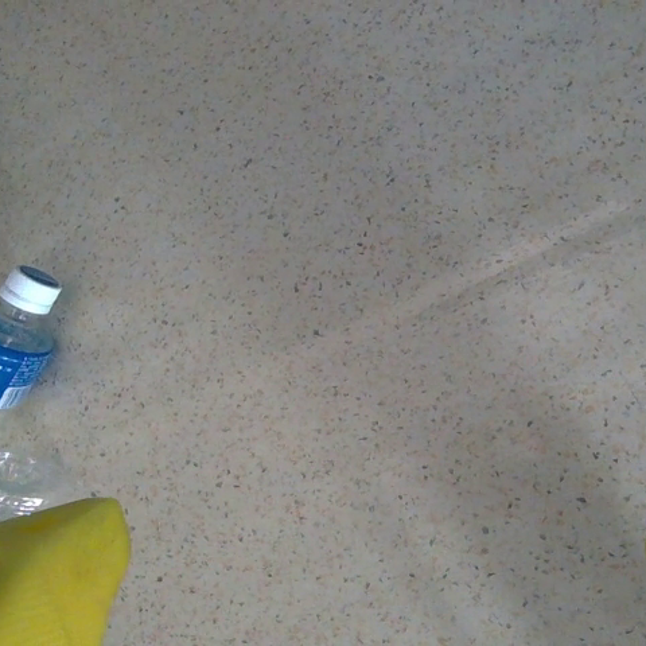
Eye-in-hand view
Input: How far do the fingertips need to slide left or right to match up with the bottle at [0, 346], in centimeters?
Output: left 23.9
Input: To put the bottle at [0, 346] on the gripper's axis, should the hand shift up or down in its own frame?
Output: down
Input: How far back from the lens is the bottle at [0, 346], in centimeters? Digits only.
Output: 32.7
